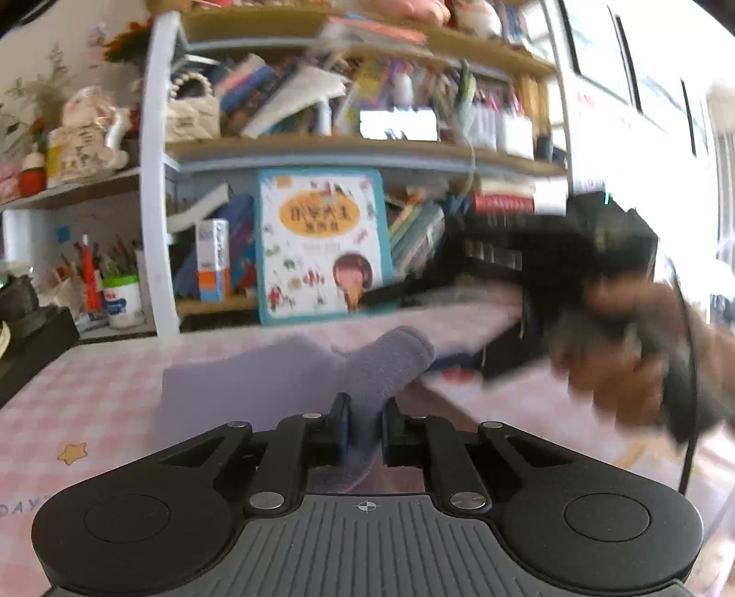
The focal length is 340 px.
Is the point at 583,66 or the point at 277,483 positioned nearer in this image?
the point at 277,483

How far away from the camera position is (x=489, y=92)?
0.686 metres

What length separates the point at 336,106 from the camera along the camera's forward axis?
59.6 centimetres

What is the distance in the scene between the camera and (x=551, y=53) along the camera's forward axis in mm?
618

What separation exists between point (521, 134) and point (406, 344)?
73.3 cm

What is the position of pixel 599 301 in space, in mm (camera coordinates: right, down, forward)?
(120, -8, 150)

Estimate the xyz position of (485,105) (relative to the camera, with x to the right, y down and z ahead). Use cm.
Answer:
(24.8, -44.9, 59.8)

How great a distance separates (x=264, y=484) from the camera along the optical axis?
6.4 centimetres

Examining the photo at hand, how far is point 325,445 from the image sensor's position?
9.0 cm

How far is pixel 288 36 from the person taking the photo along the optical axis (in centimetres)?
53.7

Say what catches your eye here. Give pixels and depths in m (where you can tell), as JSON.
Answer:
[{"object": "pen cup", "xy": [121, 299], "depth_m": 0.526}, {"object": "white bookshelf", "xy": [156, 206], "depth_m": 0.465}, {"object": "pink checked tablecloth", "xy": [92, 390], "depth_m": 0.314}, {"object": "lavender cloth", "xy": [275, 381]}, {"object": "dusty pink cloth", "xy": [426, 399], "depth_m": 0.321}, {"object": "teal-edged picture book", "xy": [321, 248], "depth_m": 0.594}]

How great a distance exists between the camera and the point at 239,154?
57.8cm

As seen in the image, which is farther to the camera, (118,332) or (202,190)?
(202,190)

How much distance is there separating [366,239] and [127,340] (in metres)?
0.474

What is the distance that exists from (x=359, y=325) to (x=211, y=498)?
0.506m

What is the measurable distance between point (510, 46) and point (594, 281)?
788mm

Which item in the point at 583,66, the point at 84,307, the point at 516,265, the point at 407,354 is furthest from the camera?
the point at 583,66

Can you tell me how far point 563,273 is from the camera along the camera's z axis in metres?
0.168
